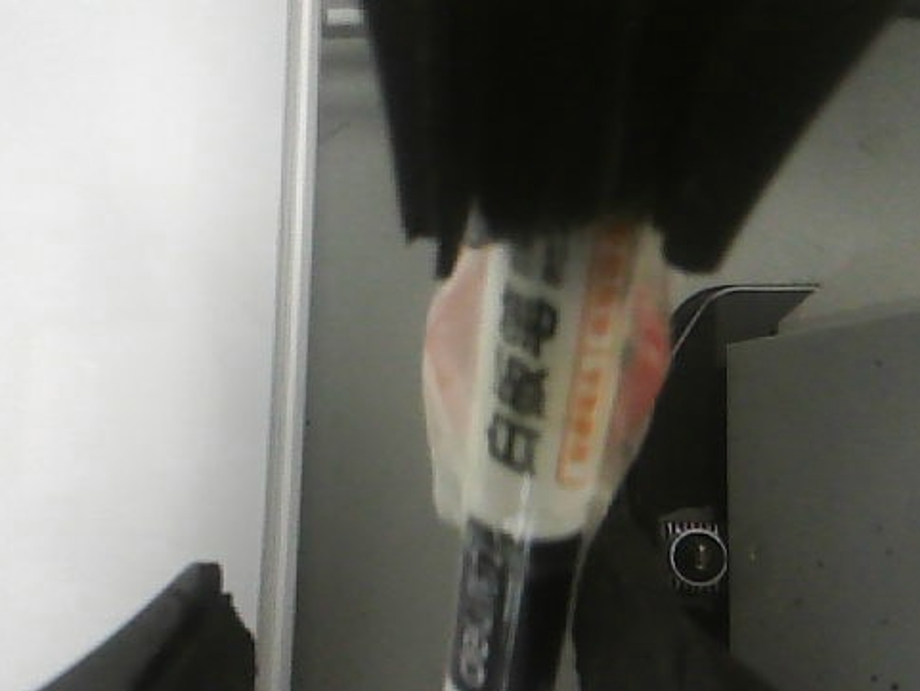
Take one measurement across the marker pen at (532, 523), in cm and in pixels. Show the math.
True size ≈ 1.5 cm
Edge pixels: (464, 516), (589, 530)
Size in pixels = √((589 - 464)² + (530 - 516)²) = 126 px
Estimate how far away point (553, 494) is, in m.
0.108
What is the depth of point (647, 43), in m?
0.073
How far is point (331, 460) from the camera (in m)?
1.079
